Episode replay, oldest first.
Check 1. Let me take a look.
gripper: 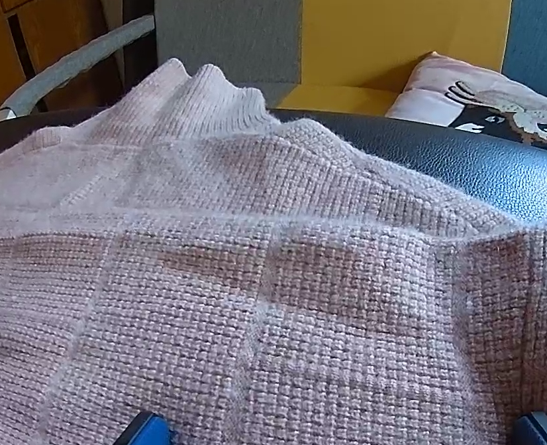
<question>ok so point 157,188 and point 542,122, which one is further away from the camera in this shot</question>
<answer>It would be point 542,122.</answer>
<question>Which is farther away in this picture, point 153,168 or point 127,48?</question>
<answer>I think point 127,48.</answer>
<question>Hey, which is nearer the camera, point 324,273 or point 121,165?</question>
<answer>That's point 324,273.</answer>
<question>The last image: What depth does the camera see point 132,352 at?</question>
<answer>The camera is 0.128 m from point 132,352.</answer>
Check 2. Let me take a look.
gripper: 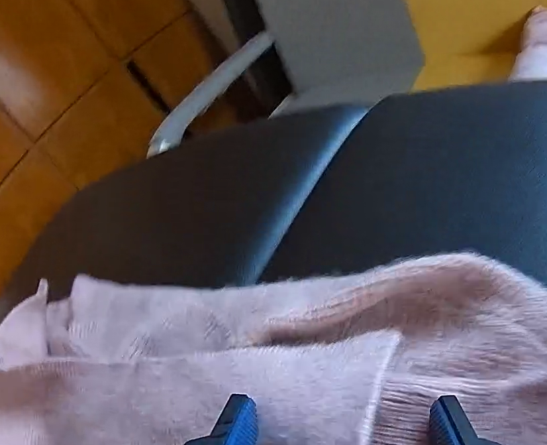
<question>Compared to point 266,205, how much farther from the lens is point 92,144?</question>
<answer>About 0.868 m.</answer>
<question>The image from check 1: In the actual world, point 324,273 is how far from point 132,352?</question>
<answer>It comes to 0.071 m.</answer>
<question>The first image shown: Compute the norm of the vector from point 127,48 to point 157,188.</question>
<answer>It's about 0.967 m.</answer>
